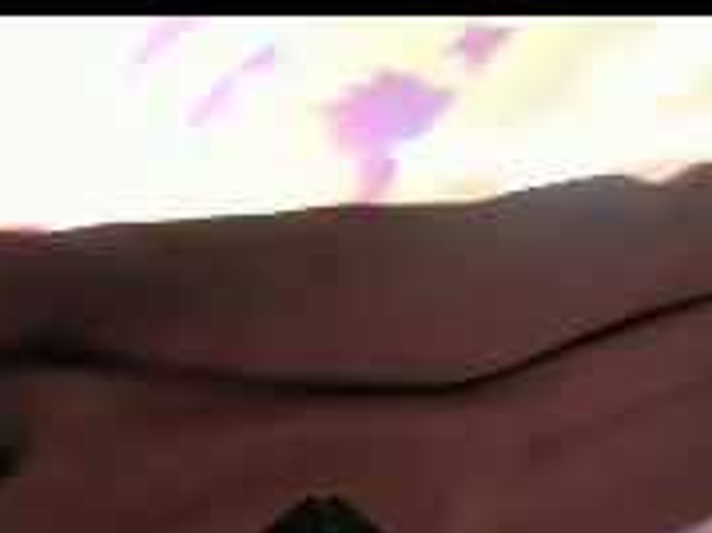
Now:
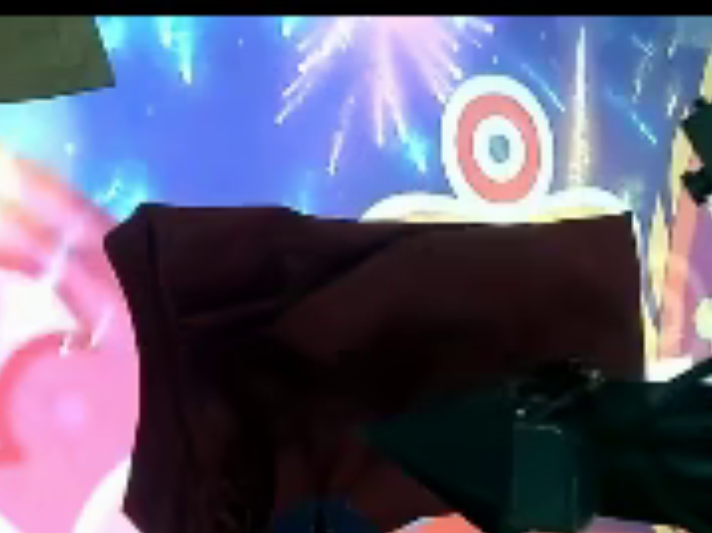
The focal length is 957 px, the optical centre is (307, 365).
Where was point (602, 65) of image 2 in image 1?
out of view
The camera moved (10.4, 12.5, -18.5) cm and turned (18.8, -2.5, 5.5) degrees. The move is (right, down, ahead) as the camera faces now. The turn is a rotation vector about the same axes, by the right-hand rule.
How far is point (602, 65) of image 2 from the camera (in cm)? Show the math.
Same point in image 1: out of view, so can't triangulate
Depth by eye ≈ 63.2 cm
